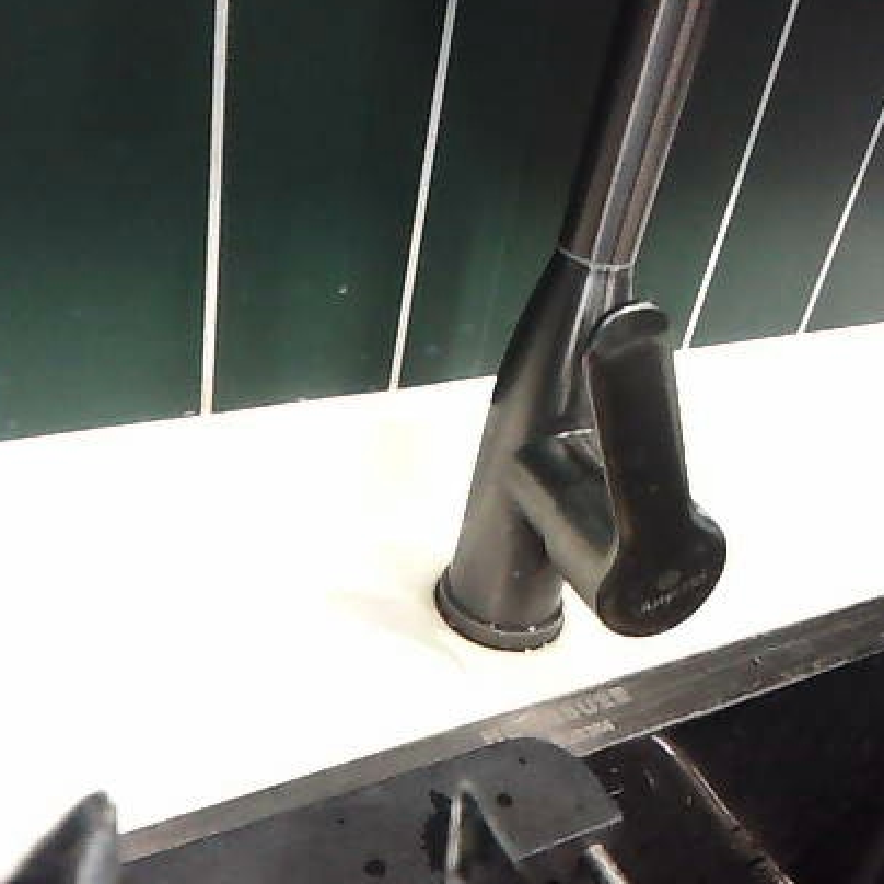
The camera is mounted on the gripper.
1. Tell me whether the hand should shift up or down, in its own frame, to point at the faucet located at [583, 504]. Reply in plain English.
For pointing at the faucet located at [583, 504], the required vertical shift in the tool frame is down.
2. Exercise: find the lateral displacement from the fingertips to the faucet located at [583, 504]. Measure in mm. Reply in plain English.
Roughly 68 millimeters to the right for the faucet located at [583, 504].
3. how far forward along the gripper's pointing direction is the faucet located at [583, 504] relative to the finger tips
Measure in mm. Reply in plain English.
Looks like 184 millimeters.
